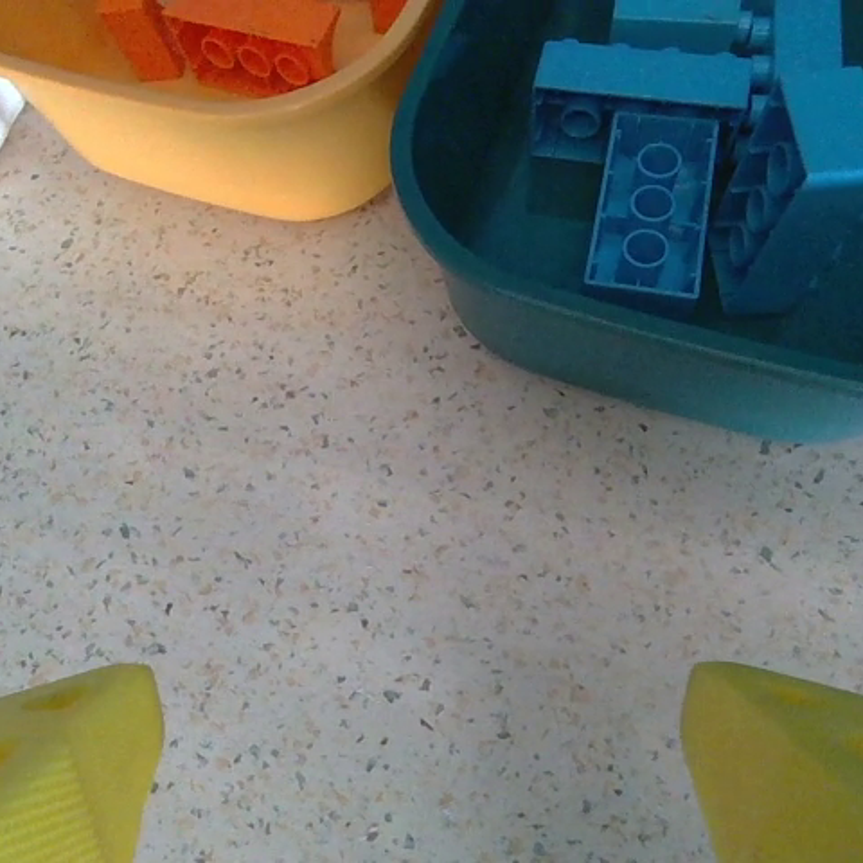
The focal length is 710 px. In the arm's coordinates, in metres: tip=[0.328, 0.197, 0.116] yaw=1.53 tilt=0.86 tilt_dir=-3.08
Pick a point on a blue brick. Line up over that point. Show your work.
Blue brick: at (815, 166)
Going straight down, the gripper lands at: (463, 715)
Gap right in the picture: about 0.087 m
Gap up in the picture: about 0.114 m
Picture right, in the arm's axes = (cos(yaw), sin(yaw)) = (cos(1.53), sin(1.53)) = (0.041, 0.999)
Picture up, in the arm's axes = (-sin(yaw), cos(yaw)) = (-0.999, 0.041)
Move = gap right * picture right + gap up * picture up = 0.087 * (0.041, 0.999) + 0.114 * (-0.999, 0.041) = (-0.110, 0.092) m
Goal = tip + move = (0.328, 0.197) + (-0.110, 0.092) = (0.218, 0.289) m
Distance to move = sqrt((-0.110)^2 + 0.092^2) = 0.143 m
Lined up before the move (within 0.02 m)? 0.143 >= 0.02, so no
